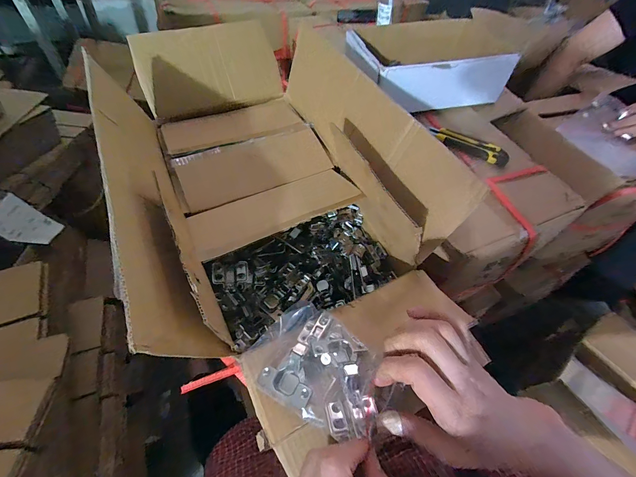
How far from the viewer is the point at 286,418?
0.28 m

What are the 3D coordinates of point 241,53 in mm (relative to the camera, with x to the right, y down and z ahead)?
(-159, -381, 613)

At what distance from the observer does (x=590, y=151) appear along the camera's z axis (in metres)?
0.77

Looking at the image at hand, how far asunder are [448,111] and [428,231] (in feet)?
1.43

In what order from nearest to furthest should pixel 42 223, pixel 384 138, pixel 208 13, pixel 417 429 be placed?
pixel 417 429, pixel 384 138, pixel 42 223, pixel 208 13

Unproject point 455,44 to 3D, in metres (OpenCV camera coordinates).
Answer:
(0.334, -0.472, 0.726)

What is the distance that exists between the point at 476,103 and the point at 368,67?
0.860 ft

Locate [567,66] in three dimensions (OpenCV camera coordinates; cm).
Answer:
(71.1, -48.9, 85.0)

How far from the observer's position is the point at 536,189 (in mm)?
563

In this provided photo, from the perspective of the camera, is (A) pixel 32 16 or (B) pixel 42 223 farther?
(A) pixel 32 16

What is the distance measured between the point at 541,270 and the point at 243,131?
2.792ft

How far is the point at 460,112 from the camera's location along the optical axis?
685 millimetres

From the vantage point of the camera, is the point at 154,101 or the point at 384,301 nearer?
the point at 384,301

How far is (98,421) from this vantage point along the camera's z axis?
0.41m

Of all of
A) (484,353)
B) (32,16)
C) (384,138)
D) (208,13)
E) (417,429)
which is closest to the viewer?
(417,429)

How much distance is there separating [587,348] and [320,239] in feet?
2.38

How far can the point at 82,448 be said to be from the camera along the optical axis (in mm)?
368

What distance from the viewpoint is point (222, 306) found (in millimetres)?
399

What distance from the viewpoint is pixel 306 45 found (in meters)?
0.58

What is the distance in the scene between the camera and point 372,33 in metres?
0.89

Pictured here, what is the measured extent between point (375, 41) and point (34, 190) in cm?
98.4

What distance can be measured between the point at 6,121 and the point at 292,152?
26.66 inches

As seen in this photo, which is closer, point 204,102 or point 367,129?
point 367,129
